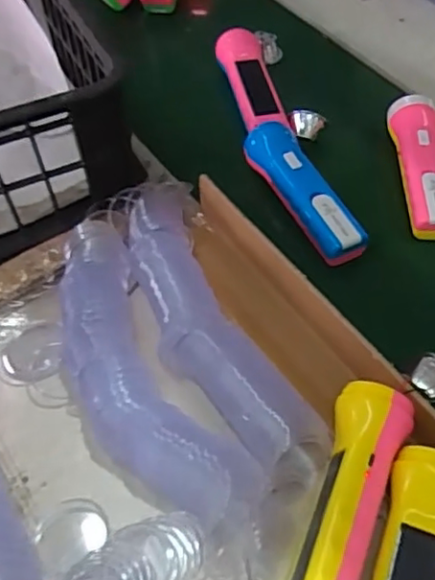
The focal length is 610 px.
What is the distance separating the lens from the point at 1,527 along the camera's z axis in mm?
392

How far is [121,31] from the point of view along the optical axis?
82.7 cm

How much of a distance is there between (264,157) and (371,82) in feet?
0.845

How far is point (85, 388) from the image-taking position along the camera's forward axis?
1.474 ft

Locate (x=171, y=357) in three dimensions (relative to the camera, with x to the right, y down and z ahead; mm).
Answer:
(-29, 47, 463)

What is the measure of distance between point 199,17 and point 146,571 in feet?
2.380

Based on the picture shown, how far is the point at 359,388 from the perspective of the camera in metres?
0.400

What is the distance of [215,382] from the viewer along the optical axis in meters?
0.455

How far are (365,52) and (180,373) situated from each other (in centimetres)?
51.7

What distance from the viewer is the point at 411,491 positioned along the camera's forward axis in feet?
1.179

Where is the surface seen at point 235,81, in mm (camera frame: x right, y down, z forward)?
(24, -234, 671)

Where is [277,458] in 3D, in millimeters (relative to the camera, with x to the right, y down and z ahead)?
(42, 108, 404)

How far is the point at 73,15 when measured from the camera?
1.849 ft

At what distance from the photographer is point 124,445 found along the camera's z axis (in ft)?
1.424

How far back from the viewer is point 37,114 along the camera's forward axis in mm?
468
